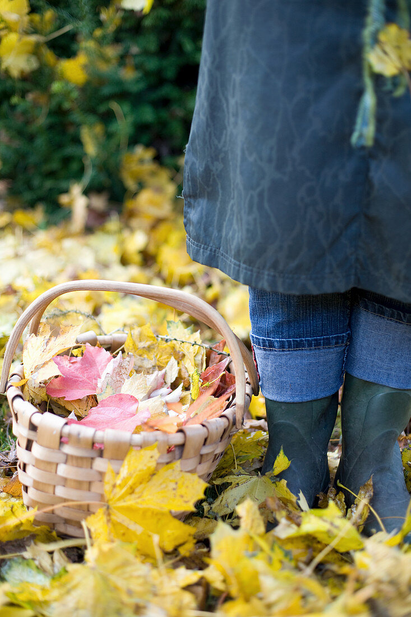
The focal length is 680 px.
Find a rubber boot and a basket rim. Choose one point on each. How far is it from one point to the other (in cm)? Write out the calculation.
Rubber boot: pixel (301, 443), depth ≈ 131.1 cm
Basket rim: pixel (100, 433), depth ≈ 111.3 cm
Difference across the image ≈ 36.1 cm
Depth difference = 131.1 − 111.3 = 19.8 cm
Straight-line distance = √(difference across the image² + depth difference²) = √(36.1² + 19.8²) = 41.2 cm
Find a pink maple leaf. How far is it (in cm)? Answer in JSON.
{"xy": [115, 414], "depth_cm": 124.2}
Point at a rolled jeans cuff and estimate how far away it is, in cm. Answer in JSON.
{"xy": [300, 366], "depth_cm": 127.3}
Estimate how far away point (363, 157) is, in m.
1.07
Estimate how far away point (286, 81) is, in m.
1.05
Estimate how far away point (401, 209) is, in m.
1.06
